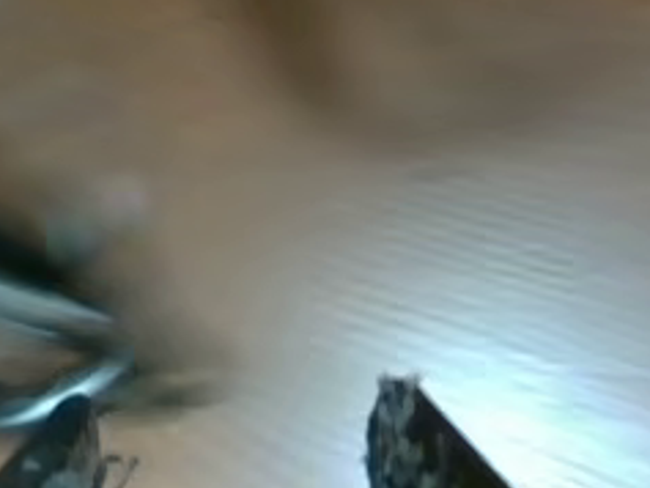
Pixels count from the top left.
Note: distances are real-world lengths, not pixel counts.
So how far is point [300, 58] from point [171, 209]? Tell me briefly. Just about 7.1 centimeters.
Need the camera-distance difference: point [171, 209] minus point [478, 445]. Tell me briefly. Roughly 4.1 centimeters farther from the camera.
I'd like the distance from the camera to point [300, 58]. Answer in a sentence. That's 26.7 centimeters.
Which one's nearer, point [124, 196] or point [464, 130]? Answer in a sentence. I'd say point [464, 130].
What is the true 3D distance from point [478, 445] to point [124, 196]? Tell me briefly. Just about 14.2 centimeters.
